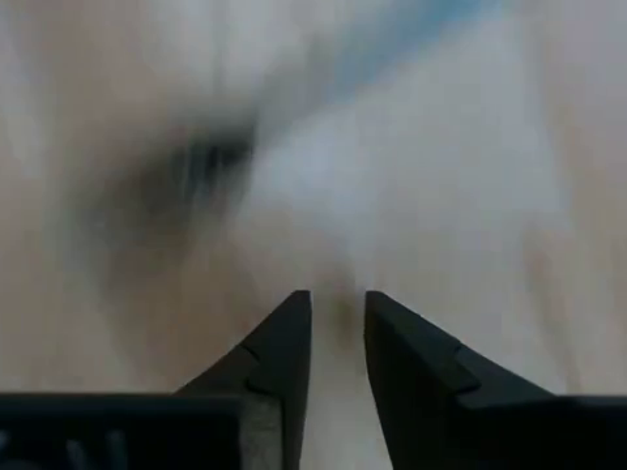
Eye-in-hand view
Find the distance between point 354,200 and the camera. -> 111 millimeters.
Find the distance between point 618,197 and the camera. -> 125 millimeters.
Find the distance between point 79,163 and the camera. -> 99 millimeters.
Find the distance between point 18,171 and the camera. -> 97 millimeters.
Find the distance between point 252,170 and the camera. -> 106 millimeters.
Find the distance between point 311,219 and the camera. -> 109 millimeters.
